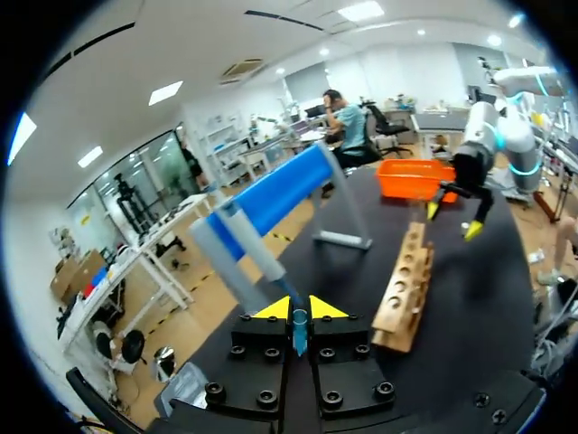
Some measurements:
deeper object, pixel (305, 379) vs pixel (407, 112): pixel (407, 112)
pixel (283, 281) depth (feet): 0.8
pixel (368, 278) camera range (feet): 1.3
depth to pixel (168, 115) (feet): 11.6
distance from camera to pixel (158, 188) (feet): 14.0
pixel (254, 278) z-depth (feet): 5.3
